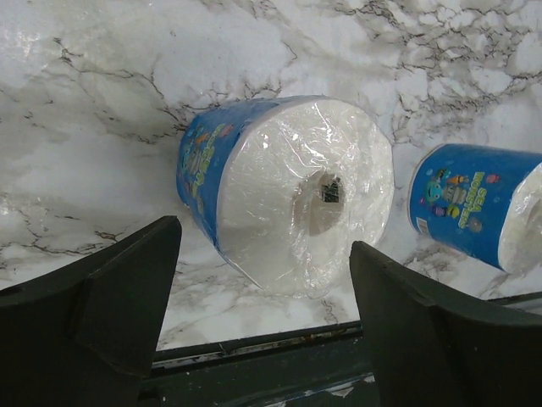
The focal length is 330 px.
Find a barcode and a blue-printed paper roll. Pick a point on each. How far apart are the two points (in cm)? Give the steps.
Barcode: pixel (422, 224), depth ≈ 35.6 cm
Blue-printed paper roll: pixel (475, 201), depth ≈ 29.4 cm
Offset in the image plane ≈ 3.1 cm
Depth offset = 35.6 - 29.4 = 6.2 cm
Distance = sqrt(offset in the image plane^2 + depth offset^2) = sqrt(3.1^2 + 6.2^2) = 6.9 cm
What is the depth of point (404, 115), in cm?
32.6
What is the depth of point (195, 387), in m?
0.304
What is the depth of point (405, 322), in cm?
8.5
